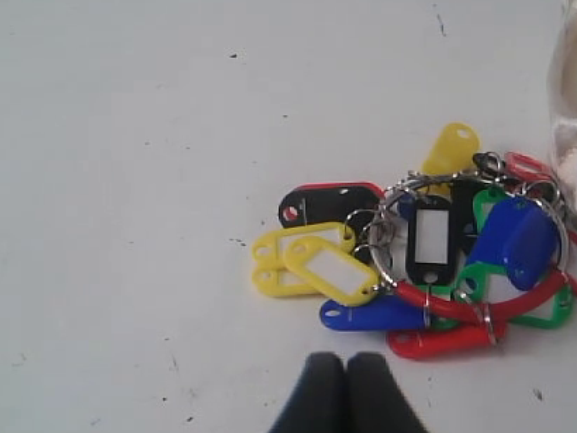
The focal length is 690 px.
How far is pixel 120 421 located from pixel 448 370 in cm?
12.7

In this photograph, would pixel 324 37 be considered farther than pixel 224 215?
Yes

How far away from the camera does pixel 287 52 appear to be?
44.3cm

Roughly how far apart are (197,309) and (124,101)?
168mm

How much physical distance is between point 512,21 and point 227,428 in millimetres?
326

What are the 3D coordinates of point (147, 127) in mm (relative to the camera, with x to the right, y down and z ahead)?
(-80, -51, 399)

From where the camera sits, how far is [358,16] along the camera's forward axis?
18.40 inches

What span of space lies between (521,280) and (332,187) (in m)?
0.096

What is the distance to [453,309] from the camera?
0.268m

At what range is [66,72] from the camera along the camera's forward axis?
44.5cm

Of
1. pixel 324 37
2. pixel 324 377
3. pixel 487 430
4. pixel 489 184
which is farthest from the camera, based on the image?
pixel 324 37

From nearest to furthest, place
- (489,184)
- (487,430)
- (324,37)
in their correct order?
(487,430), (489,184), (324,37)

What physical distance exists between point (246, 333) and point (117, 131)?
16.5cm

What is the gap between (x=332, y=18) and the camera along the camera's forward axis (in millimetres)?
467

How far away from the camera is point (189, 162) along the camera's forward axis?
0.374m

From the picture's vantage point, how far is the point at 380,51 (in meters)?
0.436

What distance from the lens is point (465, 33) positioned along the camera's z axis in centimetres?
44.4

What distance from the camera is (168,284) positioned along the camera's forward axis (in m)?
0.314

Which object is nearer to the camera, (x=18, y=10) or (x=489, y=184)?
(x=489, y=184)

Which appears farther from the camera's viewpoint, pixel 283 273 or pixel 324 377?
pixel 283 273

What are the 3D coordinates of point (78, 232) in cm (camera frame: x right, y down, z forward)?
(-10.1, 0.8, 34.2)

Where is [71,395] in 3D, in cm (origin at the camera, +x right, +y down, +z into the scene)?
(-8.4, 7.0, 27.7)

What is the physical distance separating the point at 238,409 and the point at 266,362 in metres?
0.023
